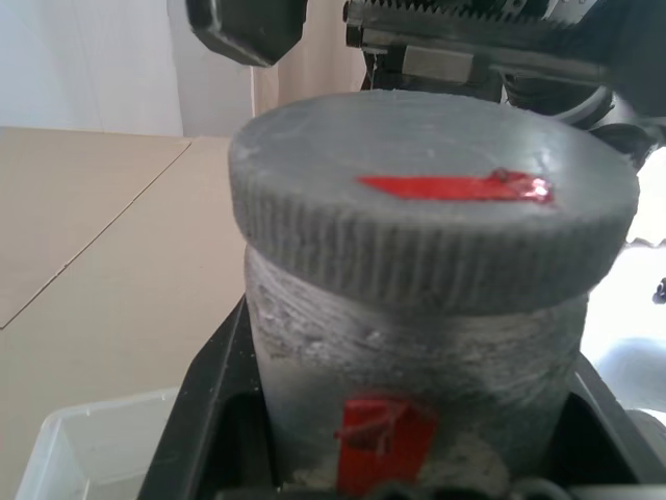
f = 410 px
Q1. how far away is the point at (431, 69) from the camera in this shot
Round it. Spell it out.
A1. Nine centimetres.

Q2. Distance between the point at (174, 171) and the grey lid at (432, 214) please
Round it. Spell it out.
A2. Fifty-seven centimetres.

Q3. Which of the grey lid at (432, 214) and the translucent white box at (78, 453) is at the greater distance from the camera?
A3. The translucent white box.

Q4. Give me the direct distance from the point at (245, 364) to the translucent white box at (78, 453). Round it. Spell it out.
A4. Eighteen centimetres.

